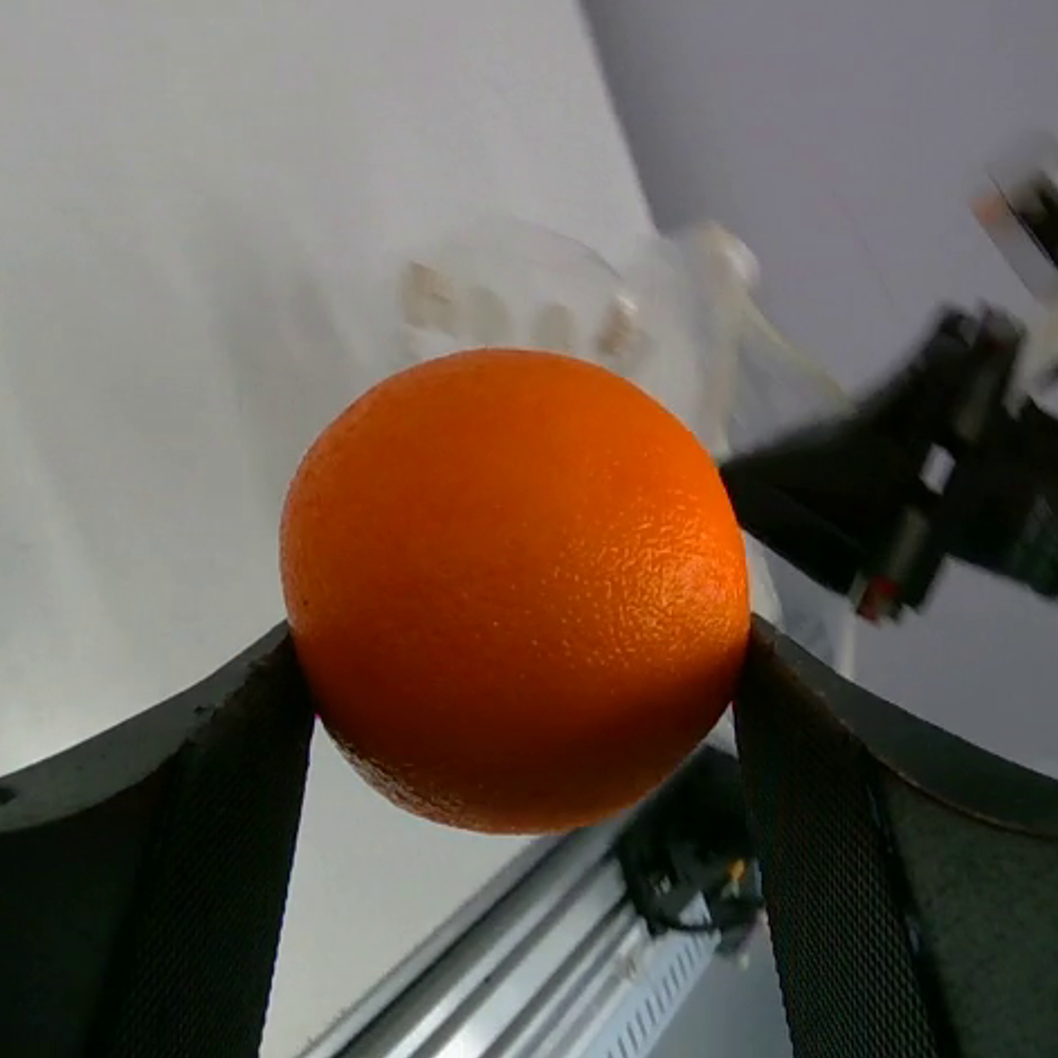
What does the orange measure across? Measure in cm. 6.3 cm
